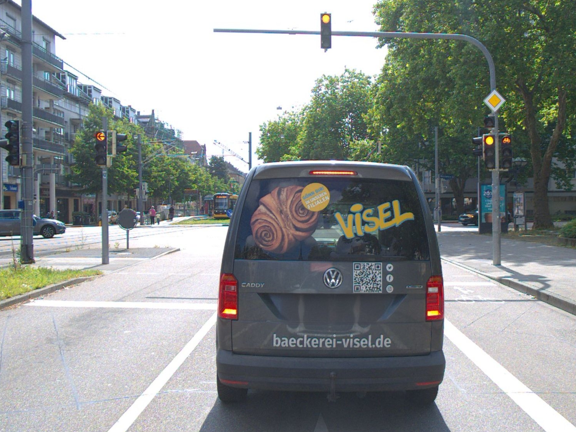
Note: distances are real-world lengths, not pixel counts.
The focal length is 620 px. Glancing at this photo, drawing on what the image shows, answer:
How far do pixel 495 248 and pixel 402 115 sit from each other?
17.2 metres

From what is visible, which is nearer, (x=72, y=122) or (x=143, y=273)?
(x=143, y=273)

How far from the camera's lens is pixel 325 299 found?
166 inches

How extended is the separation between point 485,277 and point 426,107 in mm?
27163

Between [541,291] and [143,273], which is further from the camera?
[143,273]

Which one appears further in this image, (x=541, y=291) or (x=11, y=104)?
(x=11, y=104)

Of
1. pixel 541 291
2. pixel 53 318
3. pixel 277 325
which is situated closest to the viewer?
pixel 277 325

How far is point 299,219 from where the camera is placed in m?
4.25

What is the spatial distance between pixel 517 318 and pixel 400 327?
5.12m

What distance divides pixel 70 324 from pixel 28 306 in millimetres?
1685

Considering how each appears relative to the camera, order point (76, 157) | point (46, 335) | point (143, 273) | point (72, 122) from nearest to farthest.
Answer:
point (46, 335) < point (143, 273) < point (76, 157) < point (72, 122)

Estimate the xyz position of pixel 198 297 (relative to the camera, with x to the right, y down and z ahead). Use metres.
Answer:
(-1.47, 1.28, 10.37)

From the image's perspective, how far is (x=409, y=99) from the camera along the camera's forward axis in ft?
127

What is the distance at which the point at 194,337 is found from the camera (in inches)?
289

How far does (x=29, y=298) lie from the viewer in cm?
980

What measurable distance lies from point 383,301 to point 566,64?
82.2ft

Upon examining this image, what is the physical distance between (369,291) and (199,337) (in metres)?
3.73

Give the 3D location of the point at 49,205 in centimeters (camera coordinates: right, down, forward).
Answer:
(-2776, -121, 7464)

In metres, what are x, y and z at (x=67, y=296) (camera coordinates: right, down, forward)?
(-3.61, 1.25, 10.49)

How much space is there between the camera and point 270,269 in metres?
4.20

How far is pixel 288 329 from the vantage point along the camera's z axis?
4153 mm

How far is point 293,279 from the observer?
165 inches

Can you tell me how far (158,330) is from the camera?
7795mm
